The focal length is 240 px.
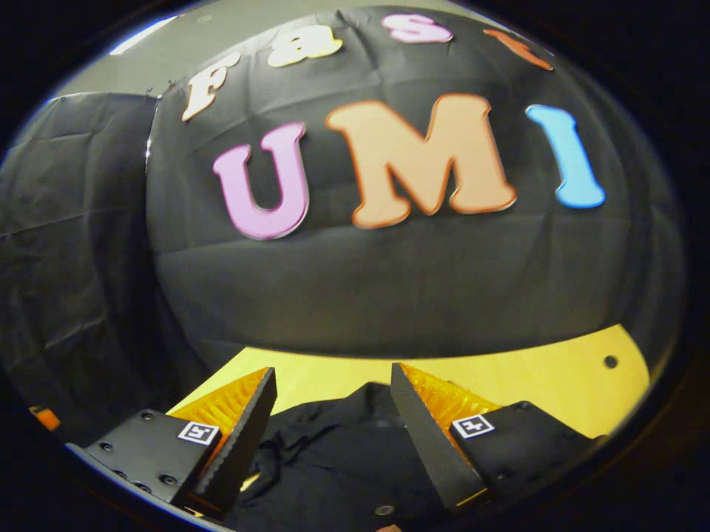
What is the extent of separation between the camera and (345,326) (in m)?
0.565

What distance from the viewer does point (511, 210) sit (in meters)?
0.410

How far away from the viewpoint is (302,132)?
18.40 inches

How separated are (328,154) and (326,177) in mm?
61

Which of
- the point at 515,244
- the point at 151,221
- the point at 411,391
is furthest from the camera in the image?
the point at 151,221

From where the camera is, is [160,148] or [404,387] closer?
[404,387]

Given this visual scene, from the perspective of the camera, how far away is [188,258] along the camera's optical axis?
63.2 cm

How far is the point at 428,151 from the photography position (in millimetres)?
418

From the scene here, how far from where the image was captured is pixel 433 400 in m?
0.095

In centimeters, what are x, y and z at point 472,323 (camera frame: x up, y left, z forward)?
(-13.3, -26.1, 47.9)

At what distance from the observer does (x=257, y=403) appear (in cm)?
9.2

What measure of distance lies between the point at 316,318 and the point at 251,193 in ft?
1.296

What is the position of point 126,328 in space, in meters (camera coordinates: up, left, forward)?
(-0.210, 0.733, 0.500)

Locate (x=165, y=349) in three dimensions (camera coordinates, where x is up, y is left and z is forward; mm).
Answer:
(-341, 706, 657)

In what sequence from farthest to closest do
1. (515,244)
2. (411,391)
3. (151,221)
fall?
(151,221)
(515,244)
(411,391)

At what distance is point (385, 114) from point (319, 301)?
1.631ft

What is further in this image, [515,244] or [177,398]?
[177,398]

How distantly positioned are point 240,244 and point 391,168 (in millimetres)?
412

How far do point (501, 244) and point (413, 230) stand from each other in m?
0.188

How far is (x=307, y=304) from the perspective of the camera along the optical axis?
0.577 meters

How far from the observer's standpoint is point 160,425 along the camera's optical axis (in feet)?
0.154

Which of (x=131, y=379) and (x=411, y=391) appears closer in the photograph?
(x=411, y=391)

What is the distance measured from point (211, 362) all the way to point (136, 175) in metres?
0.818
